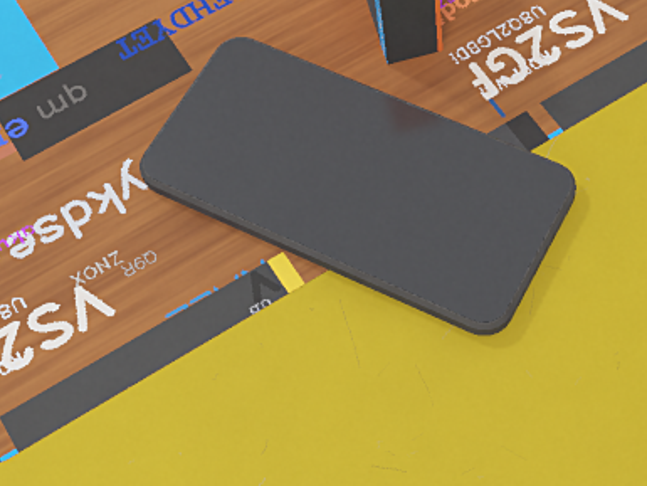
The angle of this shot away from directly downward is 29°.
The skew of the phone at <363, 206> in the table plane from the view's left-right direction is 29°.
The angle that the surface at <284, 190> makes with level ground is 0°.
